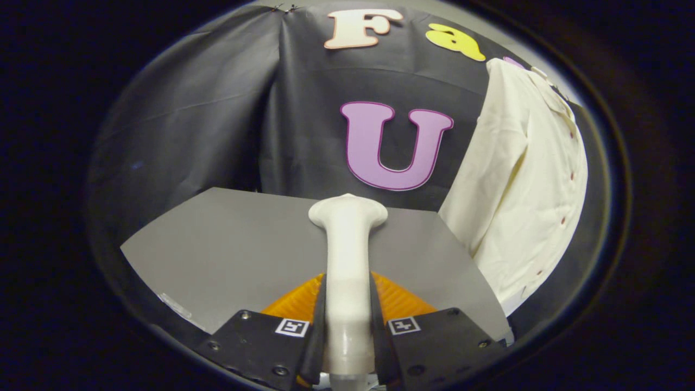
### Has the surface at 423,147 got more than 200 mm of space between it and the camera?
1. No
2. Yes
2.

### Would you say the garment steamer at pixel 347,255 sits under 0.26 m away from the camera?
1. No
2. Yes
2.

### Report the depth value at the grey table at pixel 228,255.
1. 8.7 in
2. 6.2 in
2.

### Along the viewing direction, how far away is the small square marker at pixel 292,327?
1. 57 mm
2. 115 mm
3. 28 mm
1.

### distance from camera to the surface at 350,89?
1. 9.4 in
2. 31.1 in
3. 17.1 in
3.

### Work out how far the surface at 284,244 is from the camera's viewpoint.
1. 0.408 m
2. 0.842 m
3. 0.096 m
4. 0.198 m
4.

